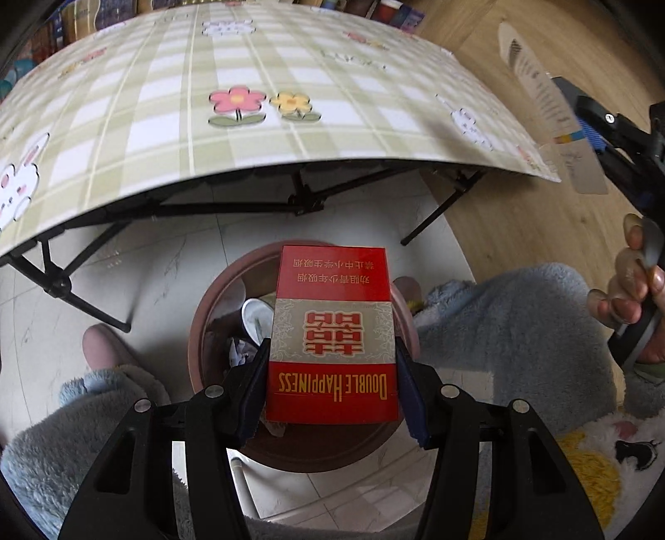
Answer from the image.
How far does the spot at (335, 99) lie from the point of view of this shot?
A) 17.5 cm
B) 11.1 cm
A)
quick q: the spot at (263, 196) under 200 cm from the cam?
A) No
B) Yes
B)
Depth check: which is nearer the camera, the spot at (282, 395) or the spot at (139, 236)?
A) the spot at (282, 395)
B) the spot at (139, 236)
A)
